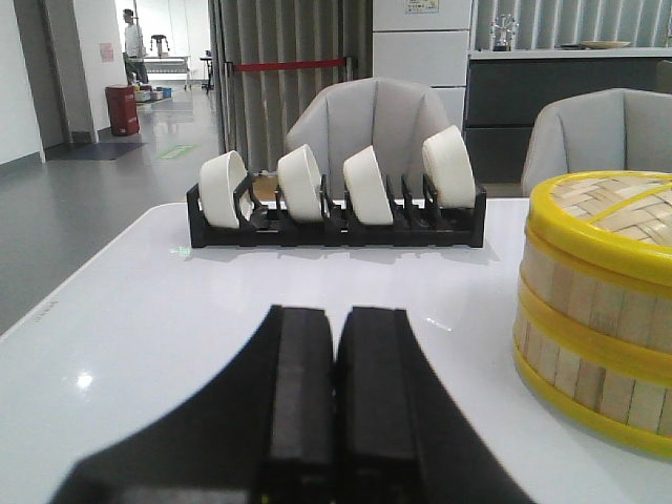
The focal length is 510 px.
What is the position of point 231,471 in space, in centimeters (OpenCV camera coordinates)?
(-1.4, 3.1, 6.7)

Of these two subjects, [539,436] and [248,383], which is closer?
[248,383]

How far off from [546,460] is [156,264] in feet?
1.66

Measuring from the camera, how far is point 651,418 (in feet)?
1.14

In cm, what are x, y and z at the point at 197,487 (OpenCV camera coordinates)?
(-1.7, 3.2, 6.4)

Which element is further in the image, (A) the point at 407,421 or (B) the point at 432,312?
(B) the point at 432,312

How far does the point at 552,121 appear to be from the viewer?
3.473ft

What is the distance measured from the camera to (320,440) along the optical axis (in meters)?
0.08

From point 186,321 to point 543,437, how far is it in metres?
0.35

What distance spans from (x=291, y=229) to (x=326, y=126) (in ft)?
2.90

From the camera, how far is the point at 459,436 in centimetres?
7.9

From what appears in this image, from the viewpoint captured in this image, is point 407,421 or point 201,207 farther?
point 201,207

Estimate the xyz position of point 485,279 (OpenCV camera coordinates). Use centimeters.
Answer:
(17.8, 6.1, 61.6)

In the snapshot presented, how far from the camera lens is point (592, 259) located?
34.5 cm

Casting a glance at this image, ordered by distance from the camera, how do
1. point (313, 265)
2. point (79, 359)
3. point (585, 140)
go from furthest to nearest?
point (585, 140) → point (313, 265) → point (79, 359)

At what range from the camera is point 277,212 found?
0.76 meters

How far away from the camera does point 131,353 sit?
1.571 ft

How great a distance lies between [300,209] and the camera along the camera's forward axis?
711 mm

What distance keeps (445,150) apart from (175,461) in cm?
65.8

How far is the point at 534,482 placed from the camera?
333mm

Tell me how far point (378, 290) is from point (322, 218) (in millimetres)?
162

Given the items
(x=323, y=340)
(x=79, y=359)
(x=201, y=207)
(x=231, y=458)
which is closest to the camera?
(x=231, y=458)

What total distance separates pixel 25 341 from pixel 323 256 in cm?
34.6
